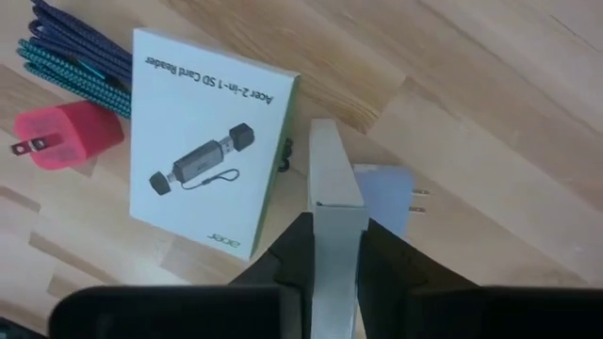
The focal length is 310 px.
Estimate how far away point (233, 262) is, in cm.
23.8
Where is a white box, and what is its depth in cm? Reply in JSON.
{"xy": [205, 92], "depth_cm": 15.1}
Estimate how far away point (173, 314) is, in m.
0.036
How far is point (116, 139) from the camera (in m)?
0.198
